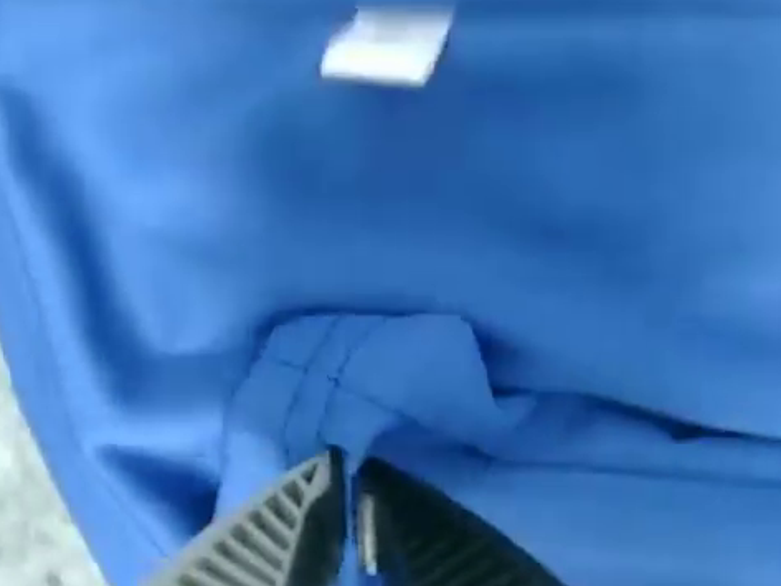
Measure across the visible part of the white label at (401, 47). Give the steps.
True size ≈ 1.7 cm
Endpoints: (326, 47), (444, 47)
Apparent size = 444 - 326 = 118 px
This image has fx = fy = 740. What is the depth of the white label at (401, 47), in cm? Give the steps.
Depth = focal length * true size / apparent size = 740 * 1.7 / 118 = 10.7 cm
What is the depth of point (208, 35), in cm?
10.7
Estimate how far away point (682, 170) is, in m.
0.115
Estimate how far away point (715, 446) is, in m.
0.136
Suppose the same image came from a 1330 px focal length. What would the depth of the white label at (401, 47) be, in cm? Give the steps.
Depth = focal length * true size / apparent size = 1330 * 1.7 / 118 = 19.2 cm
